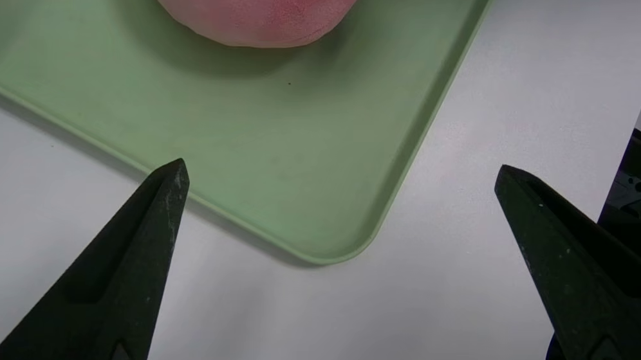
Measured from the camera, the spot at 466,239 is 264 millimetres away.
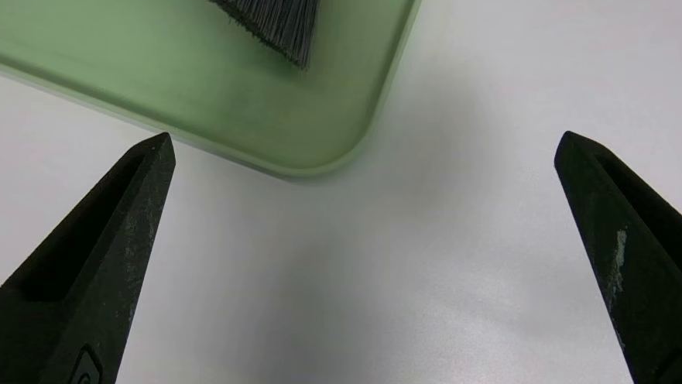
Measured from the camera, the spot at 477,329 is 223 millimetres away.
